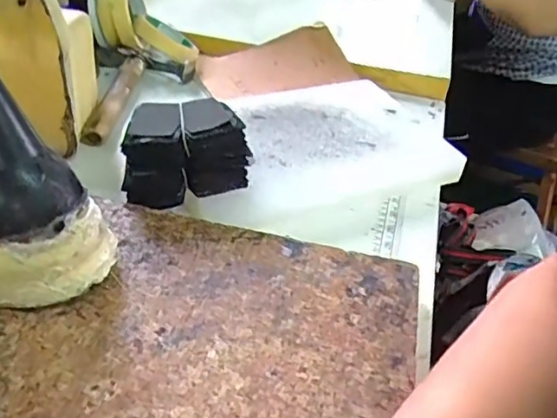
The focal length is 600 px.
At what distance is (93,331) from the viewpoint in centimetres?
40.7

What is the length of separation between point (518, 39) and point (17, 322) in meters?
1.00

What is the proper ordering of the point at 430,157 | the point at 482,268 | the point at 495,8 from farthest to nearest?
the point at 495,8
the point at 482,268
the point at 430,157

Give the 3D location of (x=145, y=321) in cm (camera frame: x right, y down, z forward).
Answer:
(-9.4, 7.9, 42.0)

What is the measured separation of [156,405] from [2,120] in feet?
0.68

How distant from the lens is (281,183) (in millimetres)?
581

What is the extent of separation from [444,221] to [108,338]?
2.254 ft

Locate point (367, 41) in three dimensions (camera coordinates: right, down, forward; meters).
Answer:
(0.166, -0.311, 1.109)

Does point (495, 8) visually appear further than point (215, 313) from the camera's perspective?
Yes

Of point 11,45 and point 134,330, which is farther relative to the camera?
point 11,45

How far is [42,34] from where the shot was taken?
1.755ft

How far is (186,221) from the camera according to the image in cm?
50.5

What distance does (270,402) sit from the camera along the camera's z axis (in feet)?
1.24

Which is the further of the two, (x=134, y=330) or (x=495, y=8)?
(x=495, y=8)

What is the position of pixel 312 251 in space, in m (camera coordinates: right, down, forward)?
(0.028, 0.035, 0.491)

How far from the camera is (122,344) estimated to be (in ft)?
1.31

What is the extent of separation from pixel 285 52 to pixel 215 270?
41.2 centimetres

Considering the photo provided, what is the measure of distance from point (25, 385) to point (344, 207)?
332 mm

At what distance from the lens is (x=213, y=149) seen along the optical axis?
1.674ft

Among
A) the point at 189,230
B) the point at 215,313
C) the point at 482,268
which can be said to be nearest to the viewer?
the point at 215,313

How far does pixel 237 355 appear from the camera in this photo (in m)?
0.41

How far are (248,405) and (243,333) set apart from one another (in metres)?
0.06

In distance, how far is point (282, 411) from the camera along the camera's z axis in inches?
14.71
